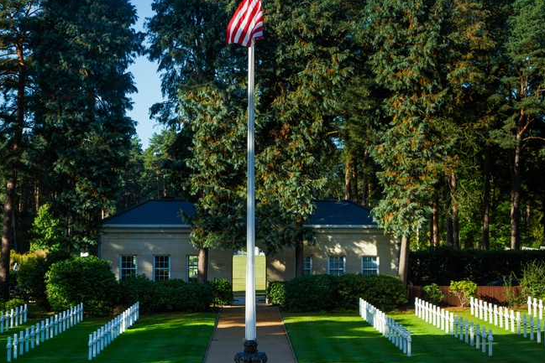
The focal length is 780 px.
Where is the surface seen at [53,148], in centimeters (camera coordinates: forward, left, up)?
(3977, 1121, 167)

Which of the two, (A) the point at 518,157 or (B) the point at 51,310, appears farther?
(A) the point at 518,157

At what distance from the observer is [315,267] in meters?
41.8

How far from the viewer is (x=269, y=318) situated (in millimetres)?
33234

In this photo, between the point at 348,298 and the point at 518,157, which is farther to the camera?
the point at 518,157

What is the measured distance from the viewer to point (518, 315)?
27.6m

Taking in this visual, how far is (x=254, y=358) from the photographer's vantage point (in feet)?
52.2

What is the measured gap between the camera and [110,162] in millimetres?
39723

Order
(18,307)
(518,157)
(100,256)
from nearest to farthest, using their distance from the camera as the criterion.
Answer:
(18,307) < (100,256) < (518,157)

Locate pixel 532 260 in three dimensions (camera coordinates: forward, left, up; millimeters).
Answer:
(42569, -13925, -4215)

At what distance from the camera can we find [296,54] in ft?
128

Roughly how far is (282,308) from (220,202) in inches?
232

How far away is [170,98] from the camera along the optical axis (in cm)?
4085

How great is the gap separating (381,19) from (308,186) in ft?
31.3

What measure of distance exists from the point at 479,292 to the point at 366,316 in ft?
28.2

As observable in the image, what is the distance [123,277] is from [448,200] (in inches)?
900

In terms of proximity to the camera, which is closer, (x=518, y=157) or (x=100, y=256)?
(x=100, y=256)

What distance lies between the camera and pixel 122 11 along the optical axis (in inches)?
1685

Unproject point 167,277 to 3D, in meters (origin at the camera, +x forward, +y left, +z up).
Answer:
(40.87, 5.47, -4.98)

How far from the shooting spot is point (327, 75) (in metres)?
39.4

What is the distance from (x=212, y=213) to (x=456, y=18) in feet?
63.2

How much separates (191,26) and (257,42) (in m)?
3.41

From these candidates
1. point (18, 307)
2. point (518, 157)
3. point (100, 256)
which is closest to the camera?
point (18, 307)
